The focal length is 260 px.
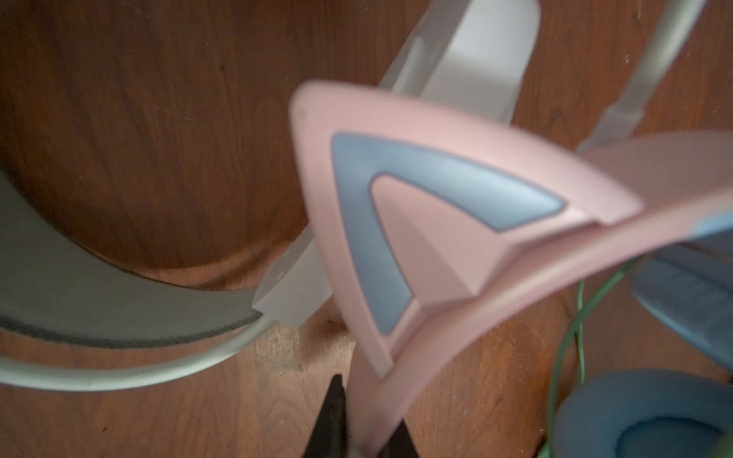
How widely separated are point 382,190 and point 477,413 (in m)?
0.25

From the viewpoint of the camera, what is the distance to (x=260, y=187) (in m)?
0.14

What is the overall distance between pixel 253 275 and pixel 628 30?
1.002ft

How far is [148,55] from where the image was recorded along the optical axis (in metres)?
0.11

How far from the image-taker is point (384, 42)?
14.1 centimetres

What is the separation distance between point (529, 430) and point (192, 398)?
29.6cm

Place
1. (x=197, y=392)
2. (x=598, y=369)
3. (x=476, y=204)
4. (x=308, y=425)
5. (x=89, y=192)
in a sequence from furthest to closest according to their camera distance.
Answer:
(x=598, y=369), (x=308, y=425), (x=197, y=392), (x=89, y=192), (x=476, y=204)

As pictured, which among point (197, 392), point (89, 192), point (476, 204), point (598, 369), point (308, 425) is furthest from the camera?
point (598, 369)

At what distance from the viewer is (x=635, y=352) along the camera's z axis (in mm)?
280

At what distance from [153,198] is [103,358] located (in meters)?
0.08

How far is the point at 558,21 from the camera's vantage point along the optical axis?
170 millimetres

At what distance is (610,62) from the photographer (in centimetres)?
19.0

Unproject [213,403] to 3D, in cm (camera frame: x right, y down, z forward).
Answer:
(-8.7, 9.3, 15.4)

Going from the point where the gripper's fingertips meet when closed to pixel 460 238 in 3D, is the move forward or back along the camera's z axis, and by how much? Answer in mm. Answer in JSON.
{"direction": "back", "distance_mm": 42}

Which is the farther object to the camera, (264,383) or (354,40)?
(264,383)

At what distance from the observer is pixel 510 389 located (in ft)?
0.76

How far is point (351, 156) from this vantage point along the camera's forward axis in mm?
50

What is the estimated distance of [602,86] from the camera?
192mm

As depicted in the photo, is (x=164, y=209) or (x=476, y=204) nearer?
(x=476, y=204)

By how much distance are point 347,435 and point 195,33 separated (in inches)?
6.31

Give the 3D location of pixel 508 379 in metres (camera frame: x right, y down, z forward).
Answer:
(0.131, 0.119, 0.228)

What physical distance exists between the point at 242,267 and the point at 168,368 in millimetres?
54

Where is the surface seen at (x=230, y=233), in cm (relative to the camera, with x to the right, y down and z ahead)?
(-6.9, -0.1, 13.8)

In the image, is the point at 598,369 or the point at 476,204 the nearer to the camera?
the point at 476,204

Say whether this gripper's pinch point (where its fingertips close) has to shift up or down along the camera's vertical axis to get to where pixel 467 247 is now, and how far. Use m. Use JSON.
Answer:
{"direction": "up", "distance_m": 0.049}

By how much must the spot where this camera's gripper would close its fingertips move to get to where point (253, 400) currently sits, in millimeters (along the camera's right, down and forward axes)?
(-66, 45, 66)

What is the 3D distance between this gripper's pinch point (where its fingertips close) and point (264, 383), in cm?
9.5
